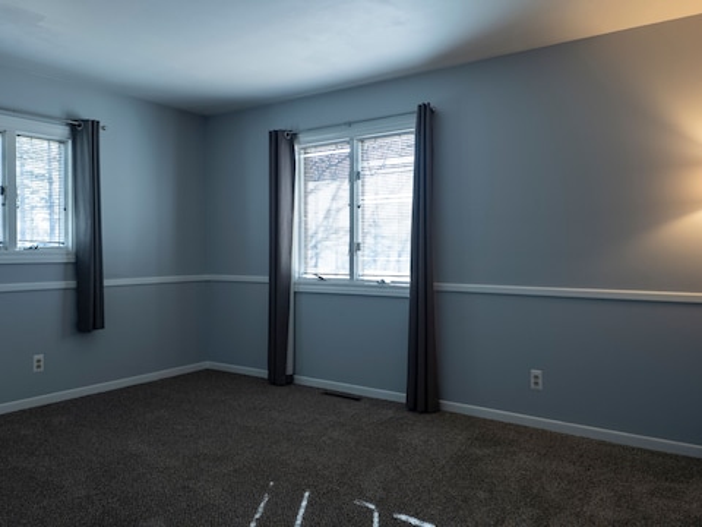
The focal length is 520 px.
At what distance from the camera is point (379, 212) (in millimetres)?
4234

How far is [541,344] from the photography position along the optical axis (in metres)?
3.48

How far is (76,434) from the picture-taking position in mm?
3431

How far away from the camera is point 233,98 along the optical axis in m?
4.73

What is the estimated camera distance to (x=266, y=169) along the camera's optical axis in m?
4.91

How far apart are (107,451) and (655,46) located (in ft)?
13.3

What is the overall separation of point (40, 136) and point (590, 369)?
4.36 meters

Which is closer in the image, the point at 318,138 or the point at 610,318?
the point at 610,318

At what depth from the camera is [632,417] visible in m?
3.15

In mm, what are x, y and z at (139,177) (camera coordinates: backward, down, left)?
(-4780, -779, 1921)

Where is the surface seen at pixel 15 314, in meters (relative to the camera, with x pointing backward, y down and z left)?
(-3.96, 0.38, 2.51)

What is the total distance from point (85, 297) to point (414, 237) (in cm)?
269

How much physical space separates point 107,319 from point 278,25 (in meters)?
2.88

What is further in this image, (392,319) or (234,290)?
(234,290)

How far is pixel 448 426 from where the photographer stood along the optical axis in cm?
352

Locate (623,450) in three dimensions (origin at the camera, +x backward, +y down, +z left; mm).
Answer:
(-3086, 1120, -1640)

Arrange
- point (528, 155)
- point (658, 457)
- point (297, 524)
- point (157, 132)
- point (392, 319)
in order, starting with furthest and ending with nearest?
point (157, 132) > point (392, 319) > point (528, 155) > point (658, 457) > point (297, 524)

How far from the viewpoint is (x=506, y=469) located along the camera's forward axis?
9.29 feet

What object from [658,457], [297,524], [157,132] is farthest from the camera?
[157,132]

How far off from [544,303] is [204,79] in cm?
312

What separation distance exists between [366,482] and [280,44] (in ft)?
9.02

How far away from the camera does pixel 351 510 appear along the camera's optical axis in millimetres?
2401

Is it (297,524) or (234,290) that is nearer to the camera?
(297,524)
